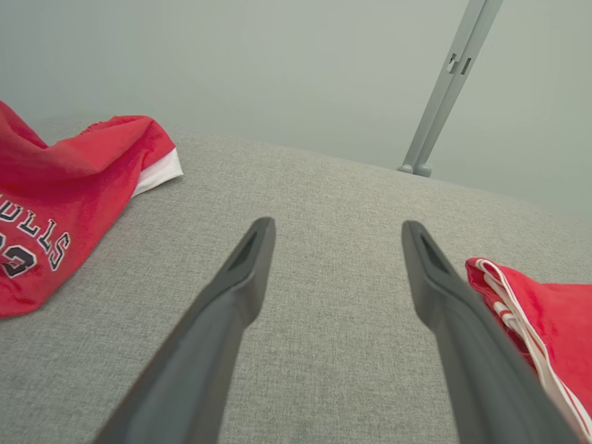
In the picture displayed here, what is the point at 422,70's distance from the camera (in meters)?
0.615

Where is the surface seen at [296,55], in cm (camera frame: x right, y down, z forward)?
(0.1, -32.6, 61.4)

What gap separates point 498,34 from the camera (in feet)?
1.898

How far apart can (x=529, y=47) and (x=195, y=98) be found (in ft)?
2.285

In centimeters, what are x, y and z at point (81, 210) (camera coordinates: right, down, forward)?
(-14.9, -0.8, 23.4)

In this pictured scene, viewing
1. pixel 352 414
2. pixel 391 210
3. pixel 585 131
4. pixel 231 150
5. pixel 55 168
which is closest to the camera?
pixel 352 414

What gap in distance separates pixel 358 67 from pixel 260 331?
579 millimetres

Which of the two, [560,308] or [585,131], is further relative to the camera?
[585,131]

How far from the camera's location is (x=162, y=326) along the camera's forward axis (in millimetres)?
201

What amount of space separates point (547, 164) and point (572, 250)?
53.8 centimetres

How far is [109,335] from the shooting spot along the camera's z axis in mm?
192

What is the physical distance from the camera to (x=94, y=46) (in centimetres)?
62.1

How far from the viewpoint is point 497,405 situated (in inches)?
2.05

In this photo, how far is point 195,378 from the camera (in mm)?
62

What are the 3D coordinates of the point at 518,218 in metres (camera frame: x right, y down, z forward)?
(0.288, -0.004, 0.384)

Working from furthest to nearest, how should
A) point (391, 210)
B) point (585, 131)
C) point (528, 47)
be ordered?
point (585, 131) → point (528, 47) → point (391, 210)

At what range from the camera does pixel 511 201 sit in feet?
1.427

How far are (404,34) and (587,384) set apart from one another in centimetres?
61.0

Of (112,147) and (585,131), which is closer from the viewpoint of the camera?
(112,147)

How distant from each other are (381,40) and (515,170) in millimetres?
486

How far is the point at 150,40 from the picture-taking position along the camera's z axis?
2.010 ft

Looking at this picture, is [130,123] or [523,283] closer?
[523,283]

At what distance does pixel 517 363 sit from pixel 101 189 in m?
0.277
